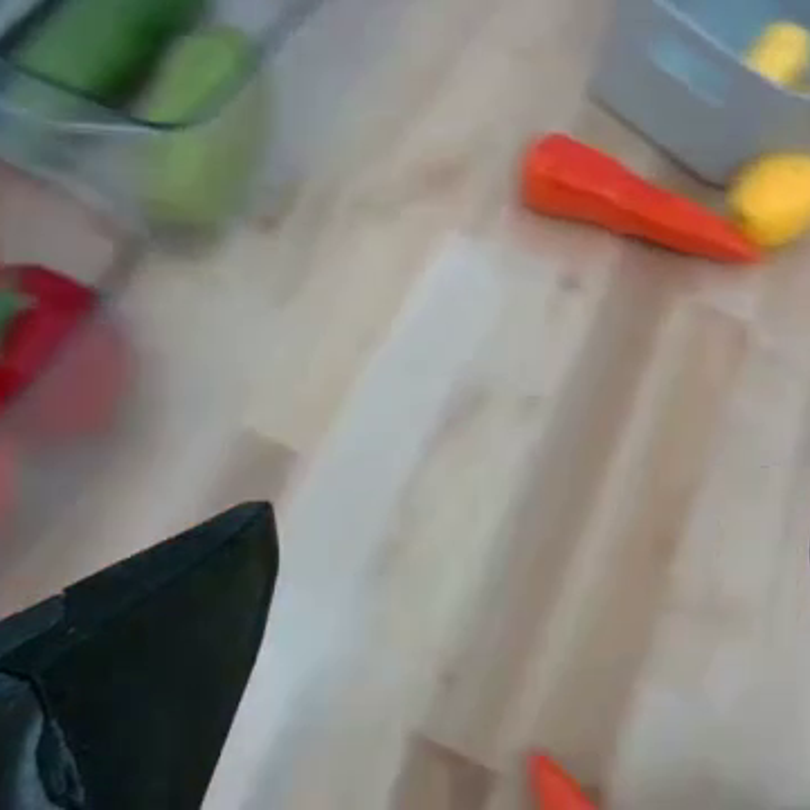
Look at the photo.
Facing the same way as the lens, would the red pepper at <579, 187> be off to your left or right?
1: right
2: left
1
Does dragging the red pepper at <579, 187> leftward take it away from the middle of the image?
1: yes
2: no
2
